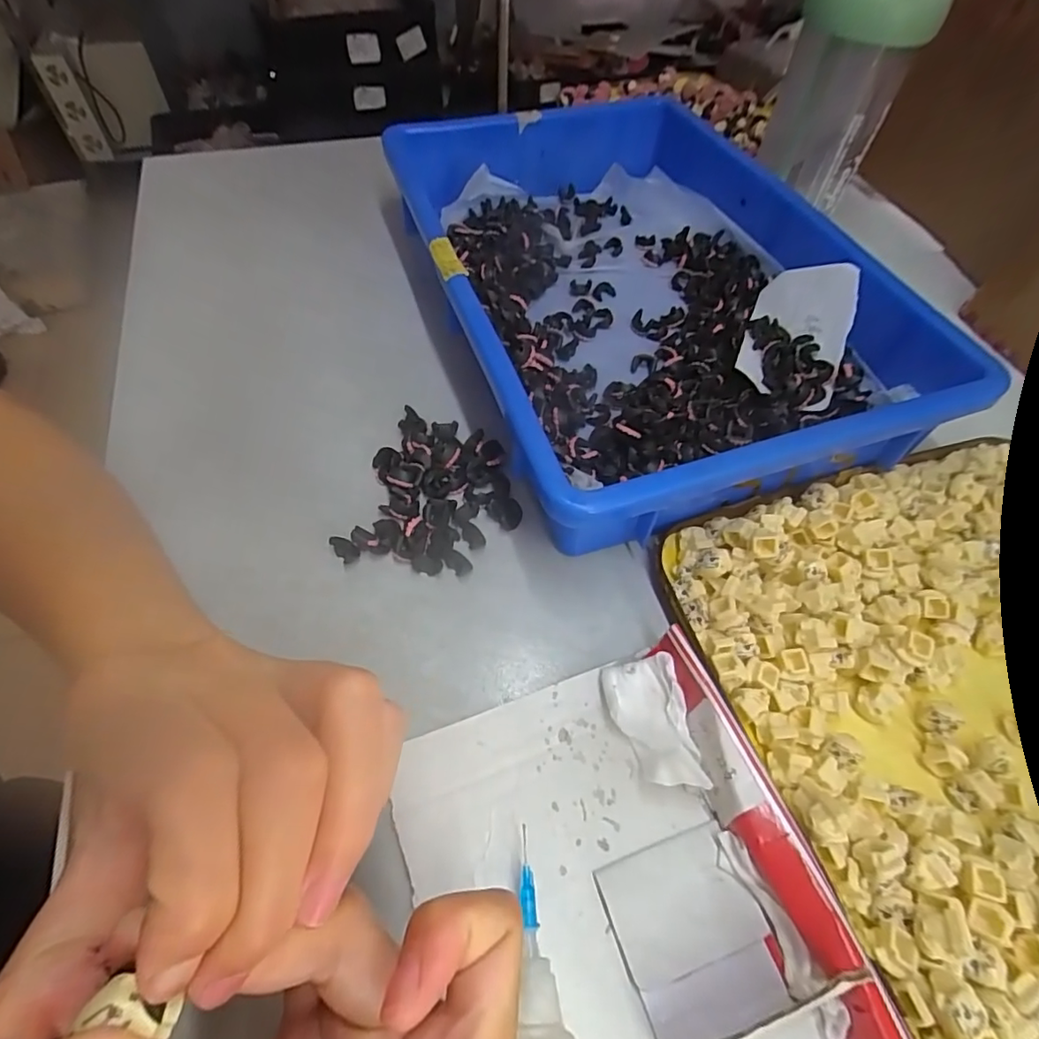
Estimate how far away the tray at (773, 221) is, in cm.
35.3
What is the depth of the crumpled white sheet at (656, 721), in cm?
22.6
